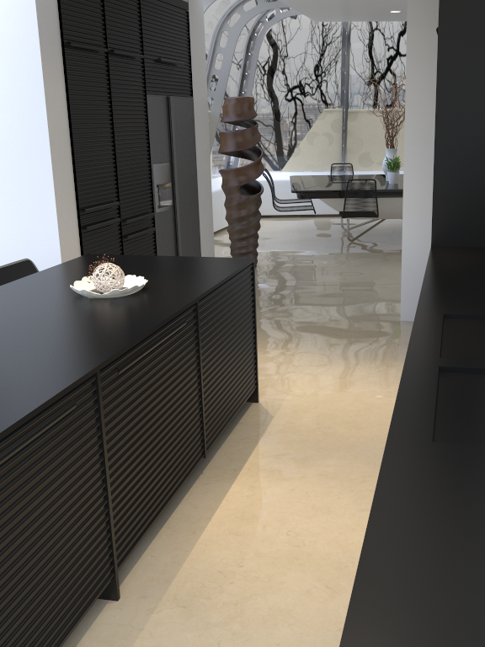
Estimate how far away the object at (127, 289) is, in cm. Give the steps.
Endpoints: (69, 287), (145, 284)
True span ~ 34.4 cm
Span in pixels = sqrt((145 - 69)**2 + (287 - 284)**2) = 76 px
Focal length ~ 750 px
Depth = focal length * true span / span in pixels = 750 * 34.4 / 76 = 339.5 cm
